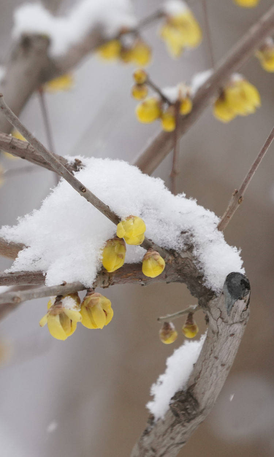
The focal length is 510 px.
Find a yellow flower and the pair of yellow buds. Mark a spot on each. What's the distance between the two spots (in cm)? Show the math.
Yellow flower: pixel (63, 316), depth ≈ 20.0 cm
Pair of yellow buds: pixel (76, 313), depth ≈ 20.0 cm
Difference in the image plane ≈ 0.6 cm
Depth difference = 20.0 - 20.0 = 0.0 cm
Total distance = sqrt(difference in the image plane^2 + depth difference^2) = sqrt(0.6^2 + 0.0^2) = 0.6 cm
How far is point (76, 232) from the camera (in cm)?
22.5
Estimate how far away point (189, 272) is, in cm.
23.8
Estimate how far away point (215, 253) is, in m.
0.237
